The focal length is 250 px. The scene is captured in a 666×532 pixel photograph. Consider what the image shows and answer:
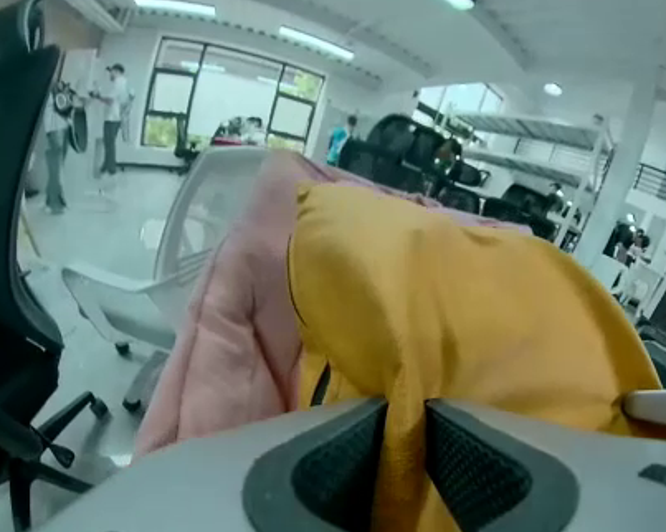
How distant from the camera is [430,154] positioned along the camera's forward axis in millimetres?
897

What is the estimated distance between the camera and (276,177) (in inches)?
17.04

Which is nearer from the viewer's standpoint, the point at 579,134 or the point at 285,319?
the point at 285,319

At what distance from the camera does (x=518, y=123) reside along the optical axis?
6.246ft

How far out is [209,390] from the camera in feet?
0.869

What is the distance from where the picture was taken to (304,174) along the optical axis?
0.470m

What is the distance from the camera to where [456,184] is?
149.9 centimetres

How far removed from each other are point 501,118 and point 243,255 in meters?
2.893

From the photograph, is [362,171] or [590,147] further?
[590,147]

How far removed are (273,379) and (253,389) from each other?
0.053m

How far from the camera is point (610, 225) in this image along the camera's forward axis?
1.306 m

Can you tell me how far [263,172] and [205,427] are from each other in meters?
0.382

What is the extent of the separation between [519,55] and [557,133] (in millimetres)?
1206

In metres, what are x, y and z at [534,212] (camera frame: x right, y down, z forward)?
(1.260, -0.370, 1.237)

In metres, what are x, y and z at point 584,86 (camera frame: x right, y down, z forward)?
(2.545, -2.083, 1.484)

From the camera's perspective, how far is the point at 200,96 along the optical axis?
420.4cm

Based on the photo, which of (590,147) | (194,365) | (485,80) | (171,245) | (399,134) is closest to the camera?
(194,365)

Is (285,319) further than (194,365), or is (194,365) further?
(285,319)

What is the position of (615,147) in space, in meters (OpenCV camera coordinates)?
(2.417, -1.153, 1.200)

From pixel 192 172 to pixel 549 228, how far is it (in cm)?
183.7

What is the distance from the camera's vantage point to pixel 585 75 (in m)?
1.348

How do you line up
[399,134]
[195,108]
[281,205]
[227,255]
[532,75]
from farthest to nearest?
[195,108], [532,75], [399,134], [281,205], [227,255]

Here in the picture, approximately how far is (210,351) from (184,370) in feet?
0.126
